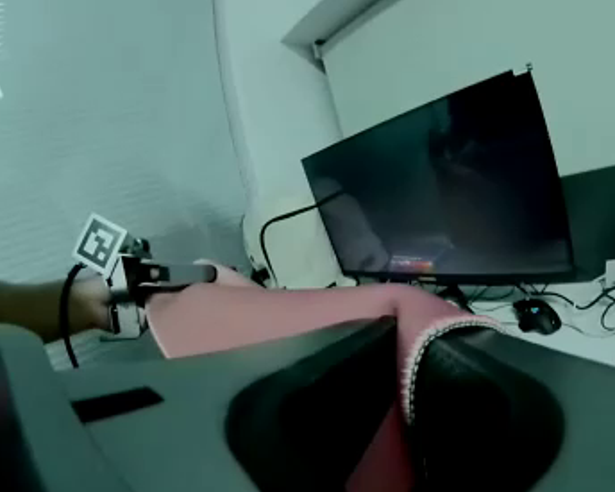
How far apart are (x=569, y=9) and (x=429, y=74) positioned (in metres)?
0.46

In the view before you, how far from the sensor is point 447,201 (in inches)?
17.57

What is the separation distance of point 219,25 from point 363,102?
63.4 cm

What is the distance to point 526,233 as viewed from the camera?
1.148 ft

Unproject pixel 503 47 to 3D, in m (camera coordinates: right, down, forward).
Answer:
(0.494, -0.528, 0.460)

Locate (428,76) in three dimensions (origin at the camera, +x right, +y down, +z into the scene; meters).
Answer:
(0.353, -0.532, 0.675)

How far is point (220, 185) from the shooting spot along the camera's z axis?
34.69 inches

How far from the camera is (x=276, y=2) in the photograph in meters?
0.94

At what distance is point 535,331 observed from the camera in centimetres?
38.4

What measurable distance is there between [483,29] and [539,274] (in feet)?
2.24

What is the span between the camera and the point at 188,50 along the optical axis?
79.7 centimetres

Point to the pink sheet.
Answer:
(258, 313)

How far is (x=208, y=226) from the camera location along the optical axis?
0.86 meters

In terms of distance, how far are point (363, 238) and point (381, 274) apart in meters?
0.10

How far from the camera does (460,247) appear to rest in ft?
1.54

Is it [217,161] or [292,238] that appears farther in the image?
[217,161]

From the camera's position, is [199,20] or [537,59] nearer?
[537,59]
